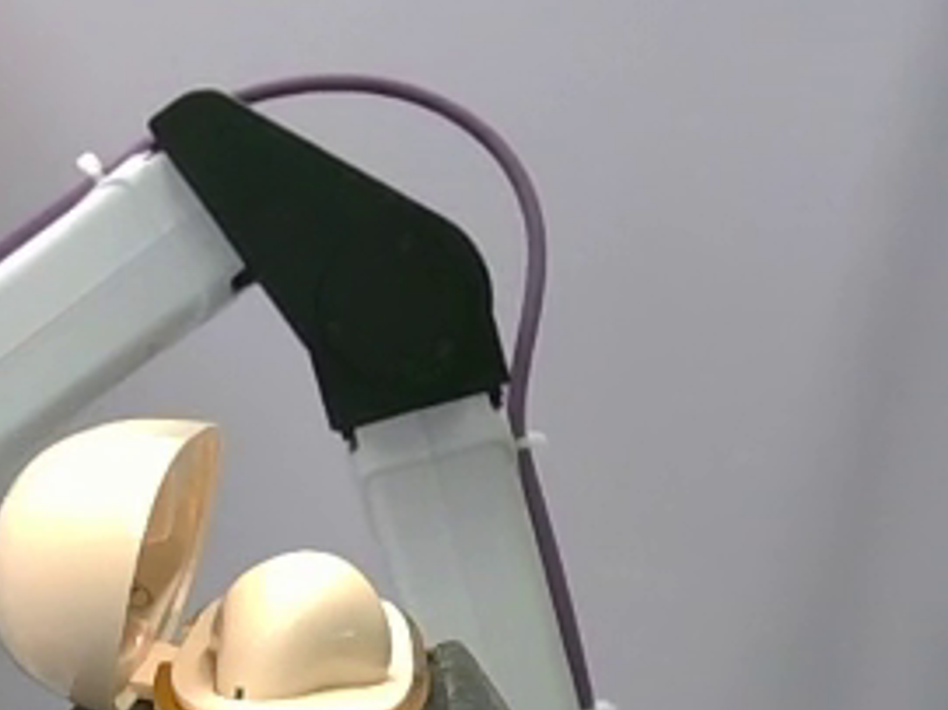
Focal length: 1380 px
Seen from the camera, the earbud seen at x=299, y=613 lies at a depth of 0.117 metres.
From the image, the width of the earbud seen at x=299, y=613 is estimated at 0.015 metres.
